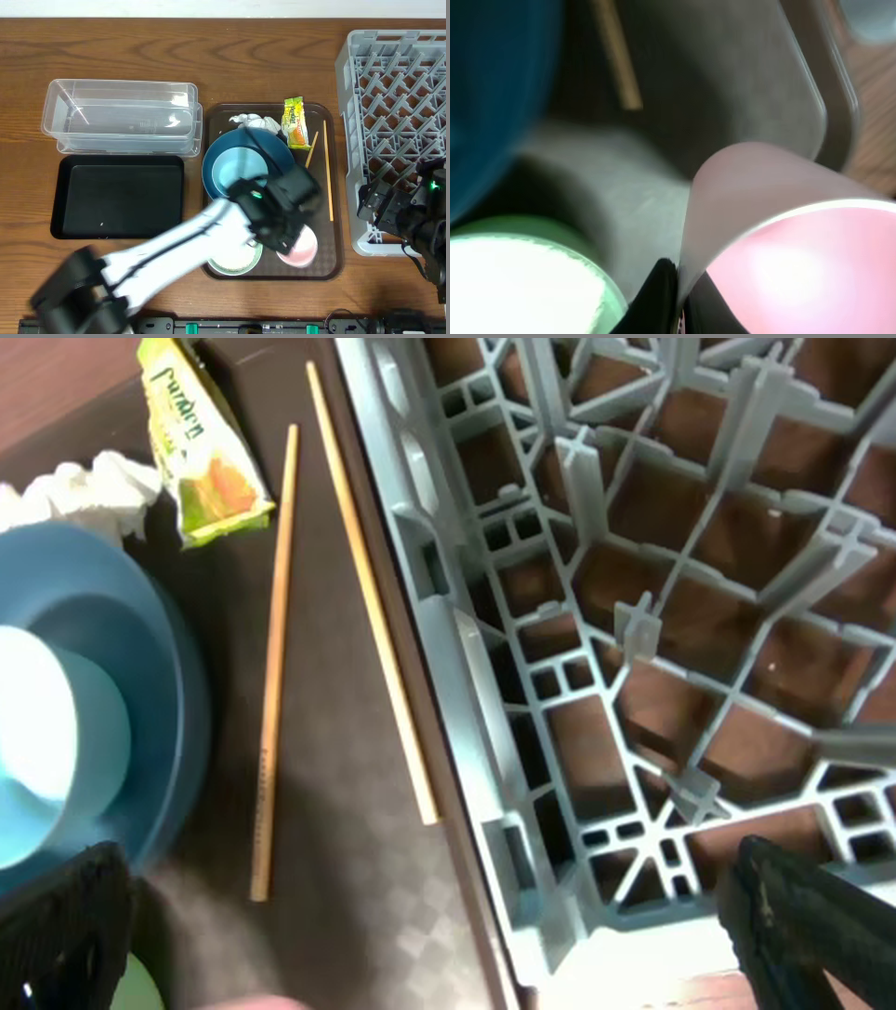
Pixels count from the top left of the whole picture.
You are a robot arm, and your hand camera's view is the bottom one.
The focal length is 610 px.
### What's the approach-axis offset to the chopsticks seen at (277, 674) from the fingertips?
7.8 inches.

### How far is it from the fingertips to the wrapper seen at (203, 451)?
11.0 inches.

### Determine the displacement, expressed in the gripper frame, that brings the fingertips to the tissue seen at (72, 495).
7.8 inches left, then 0.8 inches up, then 10.9 inches forward.

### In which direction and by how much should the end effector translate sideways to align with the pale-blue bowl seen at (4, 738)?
9.2 inches left.

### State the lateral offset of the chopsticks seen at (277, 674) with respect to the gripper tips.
2.8 inches left.

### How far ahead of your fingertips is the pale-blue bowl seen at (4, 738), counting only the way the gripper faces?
8.5 inches.

